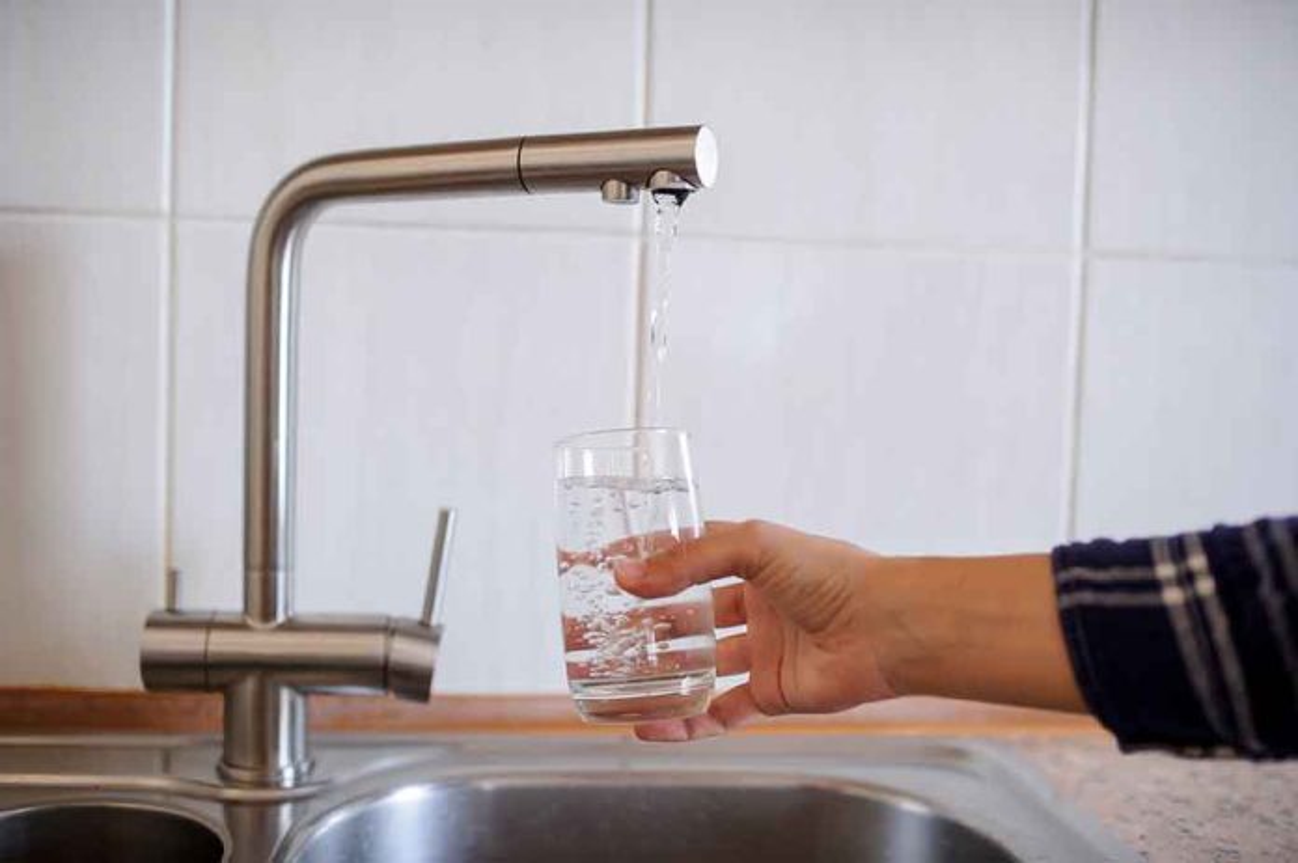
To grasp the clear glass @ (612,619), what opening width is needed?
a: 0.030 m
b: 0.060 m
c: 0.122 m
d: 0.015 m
b
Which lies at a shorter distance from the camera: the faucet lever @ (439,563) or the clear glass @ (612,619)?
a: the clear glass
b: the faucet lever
a
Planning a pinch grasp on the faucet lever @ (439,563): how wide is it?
0.009 m.
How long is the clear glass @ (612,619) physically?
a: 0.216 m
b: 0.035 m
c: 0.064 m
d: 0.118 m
d
